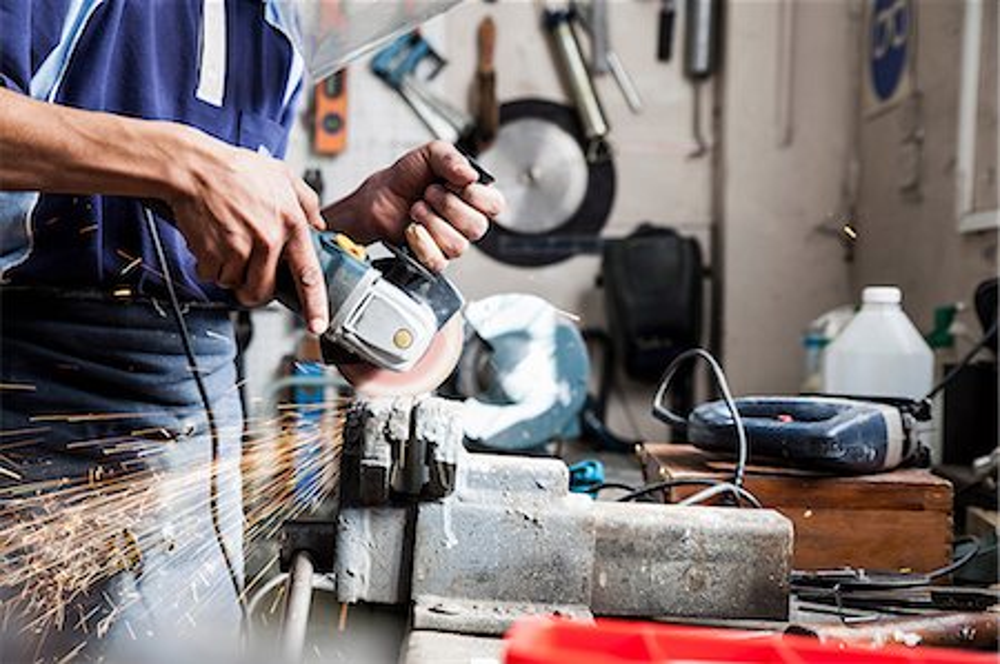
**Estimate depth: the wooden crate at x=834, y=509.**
approximately 4.4 ft

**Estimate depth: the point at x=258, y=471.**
approximately 5.2 ft

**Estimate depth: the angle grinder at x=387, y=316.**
approximately 4.1 ft

